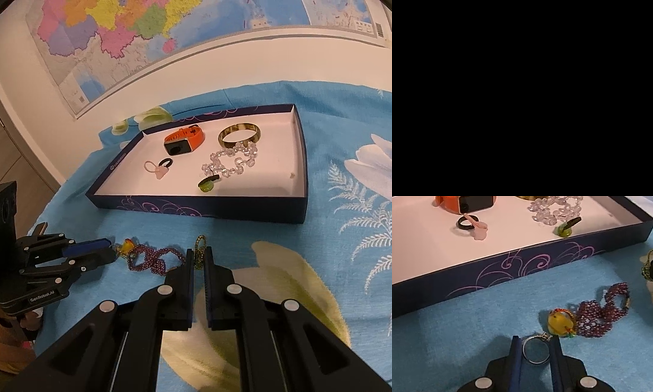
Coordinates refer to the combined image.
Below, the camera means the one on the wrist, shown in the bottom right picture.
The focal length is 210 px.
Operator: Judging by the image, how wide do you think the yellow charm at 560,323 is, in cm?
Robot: 2.0 centimetres
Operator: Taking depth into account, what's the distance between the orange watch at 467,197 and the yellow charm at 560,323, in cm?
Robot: 16.5 centimetres
